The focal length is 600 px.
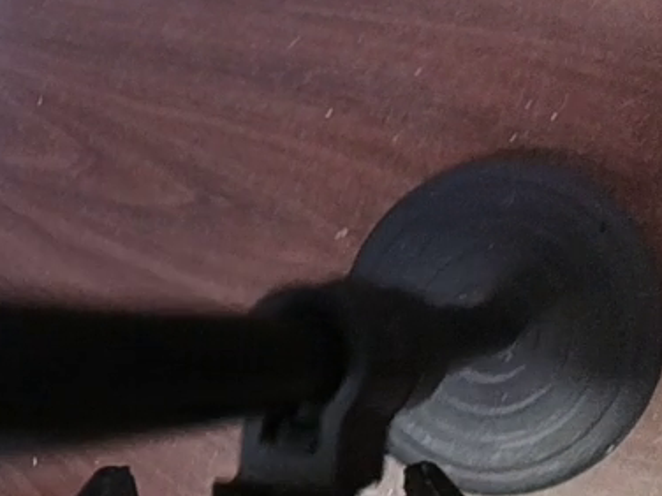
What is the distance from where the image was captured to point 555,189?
0.186 metres

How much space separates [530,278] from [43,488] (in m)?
0.270

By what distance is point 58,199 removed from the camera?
0.992ft

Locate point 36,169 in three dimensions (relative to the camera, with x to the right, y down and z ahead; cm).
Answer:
(-17.0, -4.3, 31.4)

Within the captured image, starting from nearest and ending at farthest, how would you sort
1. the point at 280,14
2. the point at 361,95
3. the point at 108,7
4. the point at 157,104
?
the point at 361,95 < the point at 280,14 < the point at 157,104 < the point at 108,7

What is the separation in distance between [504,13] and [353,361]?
18.9cm

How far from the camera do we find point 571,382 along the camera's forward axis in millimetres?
177

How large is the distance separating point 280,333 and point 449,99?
177mm

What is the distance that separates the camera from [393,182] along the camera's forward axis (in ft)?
0.741

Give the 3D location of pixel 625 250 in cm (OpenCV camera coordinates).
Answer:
(9.3, 0.3, 17.5)

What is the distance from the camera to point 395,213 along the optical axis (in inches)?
8.20

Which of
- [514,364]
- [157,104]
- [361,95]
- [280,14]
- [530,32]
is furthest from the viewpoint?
[157,104]

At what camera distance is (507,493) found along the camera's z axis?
0.612ft

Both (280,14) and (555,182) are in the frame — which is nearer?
(555,182)

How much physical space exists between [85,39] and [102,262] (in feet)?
0.443

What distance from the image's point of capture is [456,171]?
0.201 metres

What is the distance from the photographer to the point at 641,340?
0.170m

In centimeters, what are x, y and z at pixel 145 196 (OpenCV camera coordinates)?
(-8.9, -2.4, 27.6)

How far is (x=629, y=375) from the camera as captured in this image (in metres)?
0.171

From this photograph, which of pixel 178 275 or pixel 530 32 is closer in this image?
pixel 530 32

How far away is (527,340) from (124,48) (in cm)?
24.8

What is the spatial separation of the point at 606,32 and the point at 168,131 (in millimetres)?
199

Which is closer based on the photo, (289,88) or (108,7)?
(289,88)
